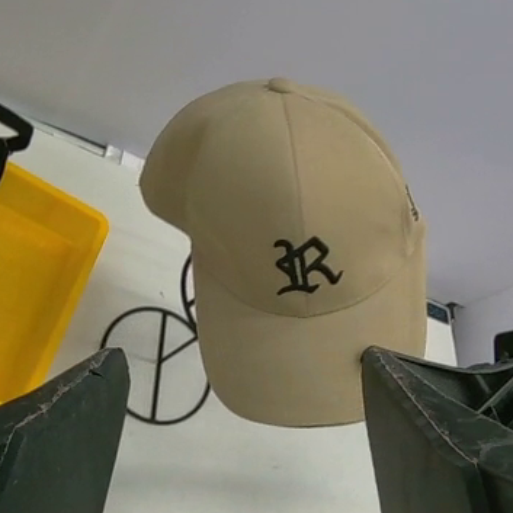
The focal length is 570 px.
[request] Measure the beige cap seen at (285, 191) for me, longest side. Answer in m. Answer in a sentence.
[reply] The real-world length of the beige cap seen at (285, 191) comes to approximately 0.230 m.
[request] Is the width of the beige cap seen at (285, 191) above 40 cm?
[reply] No
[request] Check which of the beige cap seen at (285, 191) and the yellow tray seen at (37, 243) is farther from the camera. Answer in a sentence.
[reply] Of the beige cap seen at (285, 191) and the yellow tray seen at (37, 243), the more distant from the viewpoint is the yellow tray.
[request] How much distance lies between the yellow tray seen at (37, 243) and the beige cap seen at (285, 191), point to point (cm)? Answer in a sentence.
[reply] The Euclidean distance from the yellow tray seen at (37, 243) to the beige cap seen at (285, 191) measures 39.9 cm.
